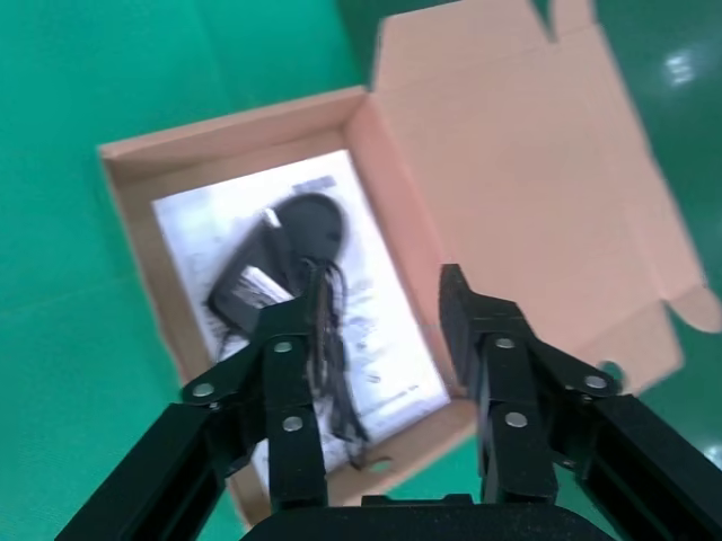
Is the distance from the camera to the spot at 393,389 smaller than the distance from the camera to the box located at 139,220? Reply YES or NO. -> NO.
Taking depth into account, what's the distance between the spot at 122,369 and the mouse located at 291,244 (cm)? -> 13.1 cm.
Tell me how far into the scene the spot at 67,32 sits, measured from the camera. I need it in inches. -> 12.6 in.
